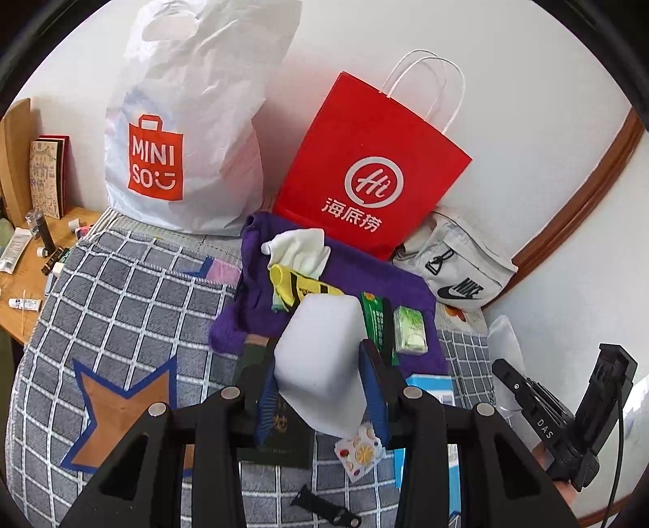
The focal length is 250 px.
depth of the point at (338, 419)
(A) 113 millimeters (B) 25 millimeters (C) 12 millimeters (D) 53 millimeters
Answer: (A) 113 millimeters
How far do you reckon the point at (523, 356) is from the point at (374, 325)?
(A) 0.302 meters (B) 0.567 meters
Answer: (B) 0.567 meters
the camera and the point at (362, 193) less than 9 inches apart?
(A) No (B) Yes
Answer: (A) No
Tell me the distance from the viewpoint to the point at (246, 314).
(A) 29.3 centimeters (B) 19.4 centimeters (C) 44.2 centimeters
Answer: (A) 29.3 centimeters
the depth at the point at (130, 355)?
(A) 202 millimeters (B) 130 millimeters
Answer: (A) 202 millimeters
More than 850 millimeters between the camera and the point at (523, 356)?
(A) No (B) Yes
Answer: (A) No
